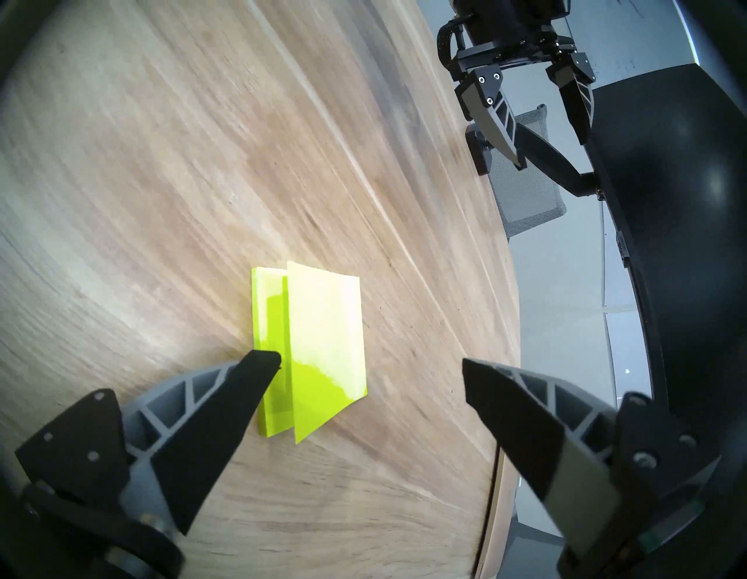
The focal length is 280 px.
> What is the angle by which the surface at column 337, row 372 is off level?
8°
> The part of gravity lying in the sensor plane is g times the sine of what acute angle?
56°
